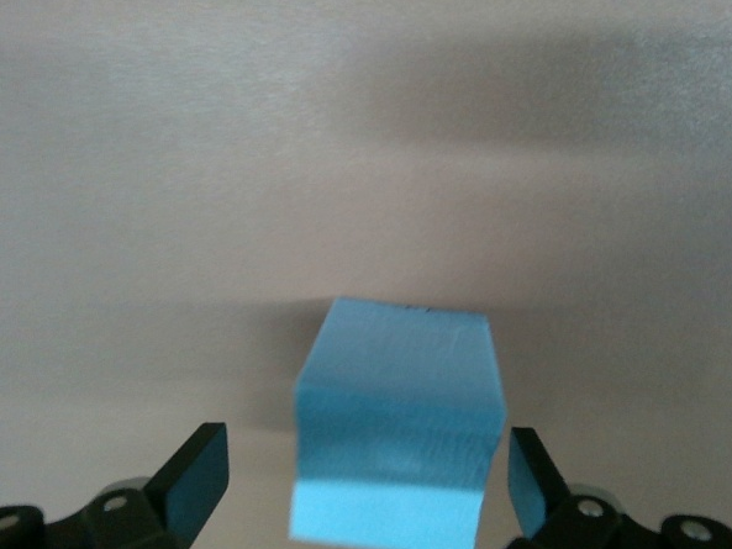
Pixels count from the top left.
the blue block near (401, 404) lateral side relative to the gripper	Right.
Wrist-cam up/down from the gripper axis toward the blue block near (401, 404)	Up.
